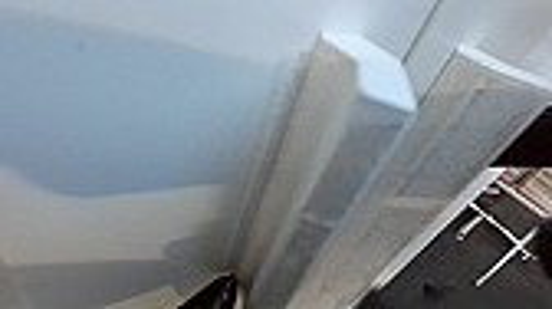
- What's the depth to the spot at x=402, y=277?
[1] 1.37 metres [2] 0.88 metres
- 1
